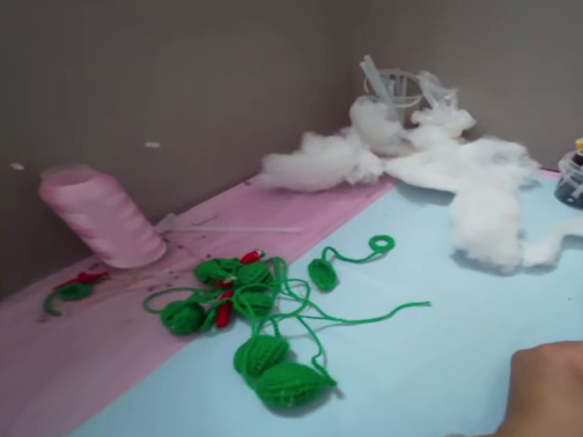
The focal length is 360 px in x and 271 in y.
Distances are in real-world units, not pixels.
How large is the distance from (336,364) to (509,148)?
401mm

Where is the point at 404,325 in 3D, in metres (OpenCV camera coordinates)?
(0.087, 0.113, 0.272)

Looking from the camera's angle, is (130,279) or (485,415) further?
(130,279)

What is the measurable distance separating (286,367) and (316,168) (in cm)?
28.1

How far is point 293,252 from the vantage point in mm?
371

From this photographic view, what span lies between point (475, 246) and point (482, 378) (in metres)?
0.149

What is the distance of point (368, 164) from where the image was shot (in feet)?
1.472

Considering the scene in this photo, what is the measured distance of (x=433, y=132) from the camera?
1.478ft

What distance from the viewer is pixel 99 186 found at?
332mm

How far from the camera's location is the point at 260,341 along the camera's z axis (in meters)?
0.256

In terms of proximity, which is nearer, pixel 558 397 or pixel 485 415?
pixel 558 397

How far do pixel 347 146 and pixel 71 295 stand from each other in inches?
12.46

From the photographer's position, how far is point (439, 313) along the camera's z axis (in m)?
0.276

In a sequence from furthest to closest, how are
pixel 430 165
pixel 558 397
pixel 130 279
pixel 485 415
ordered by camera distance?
pixel 430 165 → pixel 130 279 → pixel 485 415 → pixel 558 397

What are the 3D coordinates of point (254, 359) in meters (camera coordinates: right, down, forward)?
(-0.023, 0.123, 0.249)

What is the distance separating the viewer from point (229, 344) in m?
0.293

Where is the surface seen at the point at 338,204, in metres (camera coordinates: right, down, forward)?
(0.057, -0.024, 0.450)

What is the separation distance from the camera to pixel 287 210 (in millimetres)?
448

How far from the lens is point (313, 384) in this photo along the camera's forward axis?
0.228 meters

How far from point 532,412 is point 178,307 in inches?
9.95

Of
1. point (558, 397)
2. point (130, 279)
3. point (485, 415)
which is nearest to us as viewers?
point (558, 397)

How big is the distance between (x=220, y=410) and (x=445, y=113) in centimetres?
47.3

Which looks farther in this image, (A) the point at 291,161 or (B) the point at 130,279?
(A) the point at 291,161
